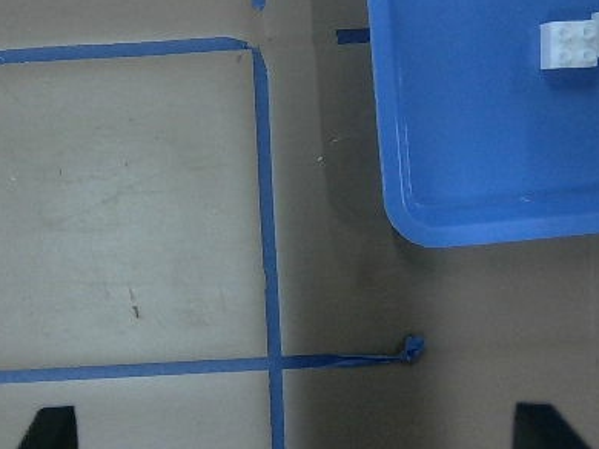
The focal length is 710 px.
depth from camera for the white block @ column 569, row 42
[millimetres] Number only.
492

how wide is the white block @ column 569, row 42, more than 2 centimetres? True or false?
true

